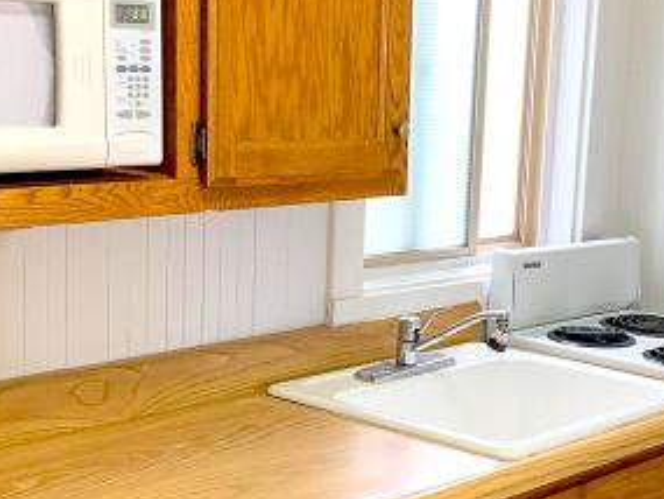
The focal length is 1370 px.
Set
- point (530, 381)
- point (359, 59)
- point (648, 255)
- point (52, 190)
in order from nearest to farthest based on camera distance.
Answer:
point (52, 190)
point (359, 59)
point (530, 381)
point (648, 255)

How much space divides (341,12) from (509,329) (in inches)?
40.7

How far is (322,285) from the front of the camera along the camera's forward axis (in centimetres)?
272

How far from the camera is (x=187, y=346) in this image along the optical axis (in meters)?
2.49

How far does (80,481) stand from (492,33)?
170cm

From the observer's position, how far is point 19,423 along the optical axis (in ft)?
7.08

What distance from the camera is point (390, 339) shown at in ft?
9.16

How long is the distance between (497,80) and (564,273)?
1.66 ft

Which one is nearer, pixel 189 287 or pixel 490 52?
pixel 189 287

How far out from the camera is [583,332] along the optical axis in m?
3.03

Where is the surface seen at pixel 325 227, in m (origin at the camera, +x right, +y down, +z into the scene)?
(-0.01, -0.04, 2.71)

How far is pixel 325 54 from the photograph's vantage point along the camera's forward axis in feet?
7.28

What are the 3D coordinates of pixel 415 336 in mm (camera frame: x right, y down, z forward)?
(165, 172, 2688)

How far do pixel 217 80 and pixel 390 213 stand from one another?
3.43 ft

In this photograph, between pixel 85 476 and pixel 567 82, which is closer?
pixel 85 476

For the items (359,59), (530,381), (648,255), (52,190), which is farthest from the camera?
(648,255)

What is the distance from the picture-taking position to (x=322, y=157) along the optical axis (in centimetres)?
224

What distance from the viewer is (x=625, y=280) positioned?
132 inches

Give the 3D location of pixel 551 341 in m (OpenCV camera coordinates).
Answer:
(0.48, 0.20, 2.96)

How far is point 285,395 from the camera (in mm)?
2476

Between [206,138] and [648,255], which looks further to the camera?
[648,255]

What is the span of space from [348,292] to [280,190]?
56 centimetres

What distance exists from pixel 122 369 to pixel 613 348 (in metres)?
1.14
